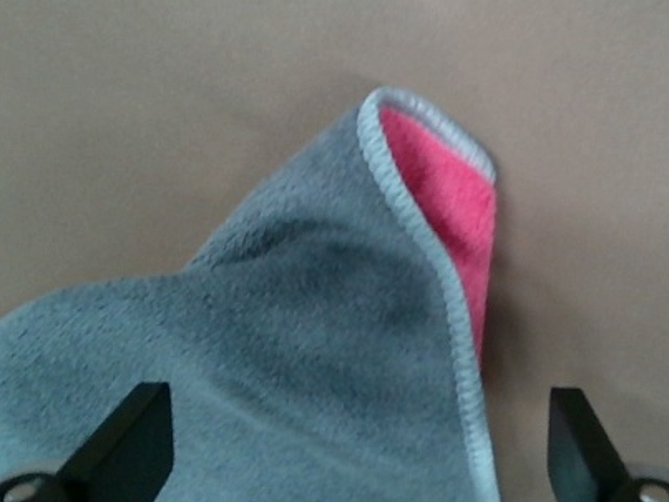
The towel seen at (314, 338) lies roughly 22 millimeters from the fingertips.
